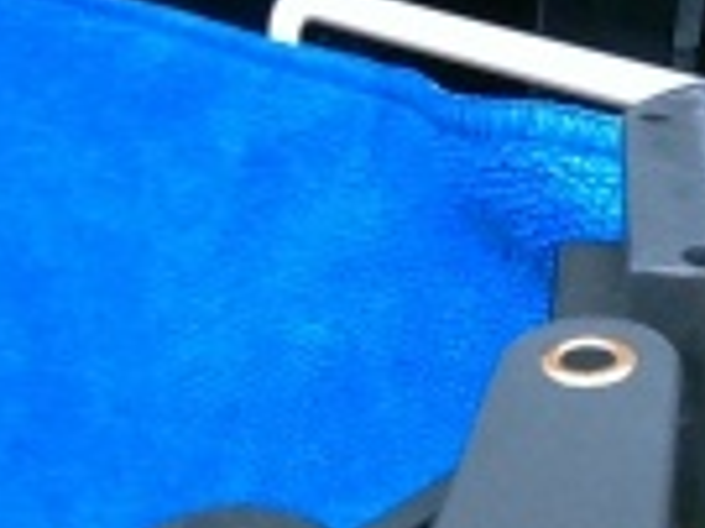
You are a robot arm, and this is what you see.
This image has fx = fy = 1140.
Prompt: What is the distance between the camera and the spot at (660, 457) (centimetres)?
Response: approx. 6.2 cm

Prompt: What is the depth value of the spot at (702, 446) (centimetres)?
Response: approx. 8.0 cm

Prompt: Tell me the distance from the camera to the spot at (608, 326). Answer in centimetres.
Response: approx. 7.4 cm

